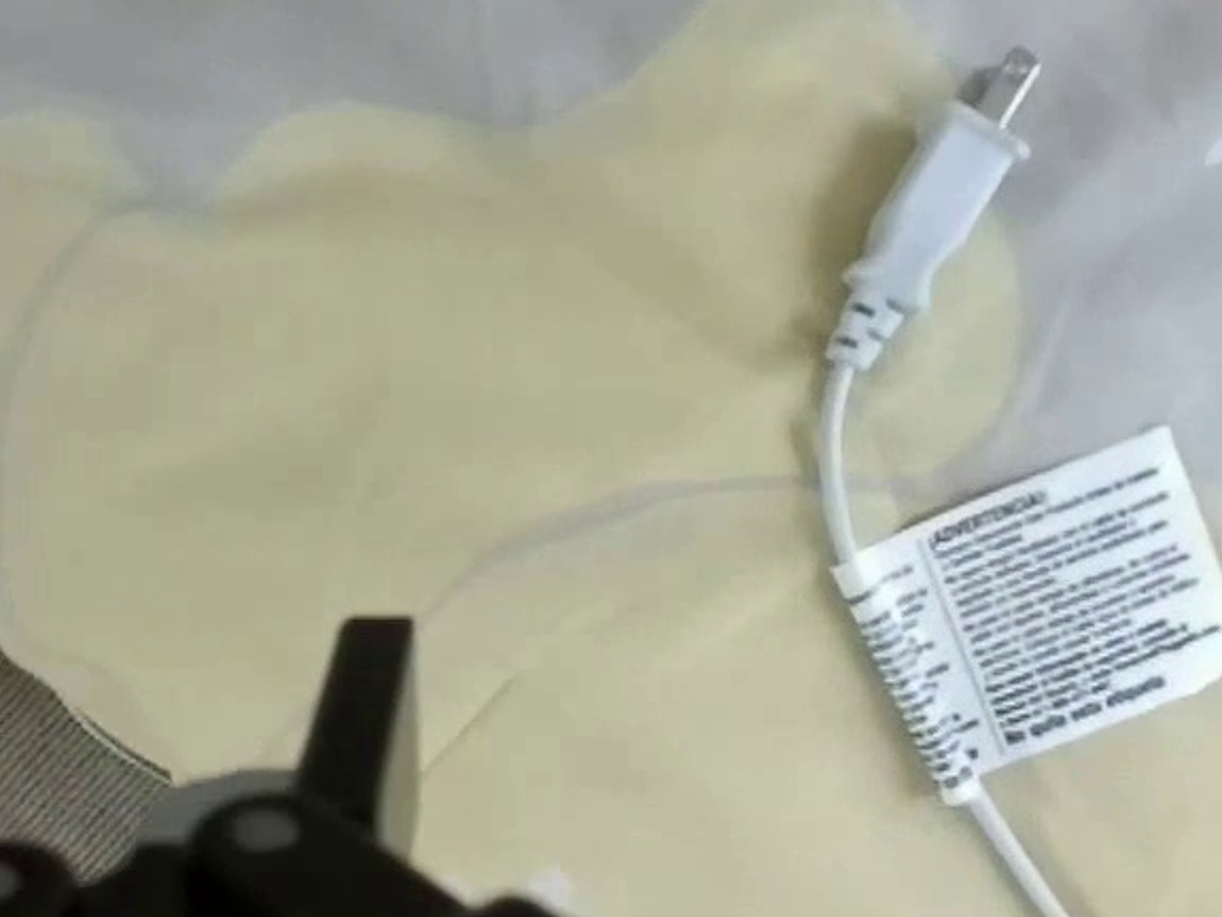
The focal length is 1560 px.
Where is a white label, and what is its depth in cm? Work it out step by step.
Location: (1040, 603)
Edges: (888, 686), (1207, 538)
Span in the image = √((1207 - 888)² + (686 - 538)²) = 352 px
True span ≈ 7.0 cm
Distance from the camera = focal length × true span / span in the image = 1560 × 7.0 / 352 = 31.0 cm
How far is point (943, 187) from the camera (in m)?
0.291
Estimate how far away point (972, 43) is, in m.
0.305
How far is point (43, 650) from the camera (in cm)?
33.4
